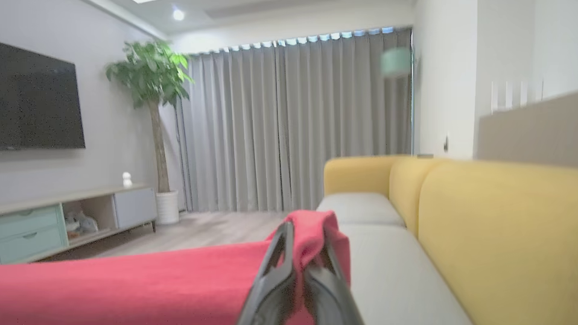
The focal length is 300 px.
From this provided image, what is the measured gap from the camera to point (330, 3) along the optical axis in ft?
11.07

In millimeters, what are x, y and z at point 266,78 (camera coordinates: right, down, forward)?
(-259, -978, 3718)

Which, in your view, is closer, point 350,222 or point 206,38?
point 350,222

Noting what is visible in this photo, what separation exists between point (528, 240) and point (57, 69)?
3061mm

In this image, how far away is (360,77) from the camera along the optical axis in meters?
3.48

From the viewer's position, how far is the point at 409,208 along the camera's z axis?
1.57 meters

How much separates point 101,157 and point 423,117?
301.1 cm

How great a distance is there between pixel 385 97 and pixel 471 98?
187.6 cm

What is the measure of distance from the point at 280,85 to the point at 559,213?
3.42 meters

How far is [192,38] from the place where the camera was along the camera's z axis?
12.829 feet

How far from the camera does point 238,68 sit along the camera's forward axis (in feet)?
12.42

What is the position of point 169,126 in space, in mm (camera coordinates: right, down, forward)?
(-1499, -441, 3869)

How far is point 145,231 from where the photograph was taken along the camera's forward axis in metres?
2.99

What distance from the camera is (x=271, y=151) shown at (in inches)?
146.70

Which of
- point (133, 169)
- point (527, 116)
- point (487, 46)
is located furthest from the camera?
point (133, 169)

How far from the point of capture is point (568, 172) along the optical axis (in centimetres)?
59.2

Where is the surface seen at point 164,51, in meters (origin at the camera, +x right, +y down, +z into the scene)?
(-1.278, -1.126, 3.268)

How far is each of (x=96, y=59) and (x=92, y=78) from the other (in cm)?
20.5

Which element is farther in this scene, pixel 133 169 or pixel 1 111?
pixel 133 169

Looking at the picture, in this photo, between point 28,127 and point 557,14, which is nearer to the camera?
point 557,14

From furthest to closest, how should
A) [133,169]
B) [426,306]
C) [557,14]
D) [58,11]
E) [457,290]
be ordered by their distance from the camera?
[133,169] → [58,11] → [557,14] → [457,290] → [426,306]

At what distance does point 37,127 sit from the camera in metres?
2.21

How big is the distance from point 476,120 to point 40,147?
2.88 m
